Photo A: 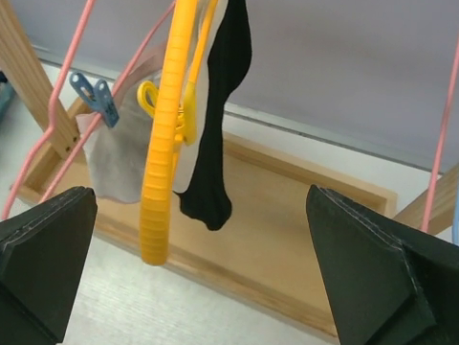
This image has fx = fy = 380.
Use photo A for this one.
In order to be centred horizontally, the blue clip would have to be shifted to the right.
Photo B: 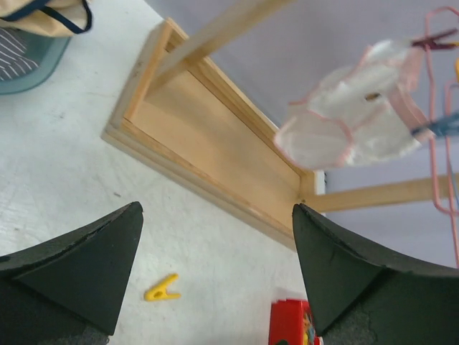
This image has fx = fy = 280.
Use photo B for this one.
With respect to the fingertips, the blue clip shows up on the right side of the frame.
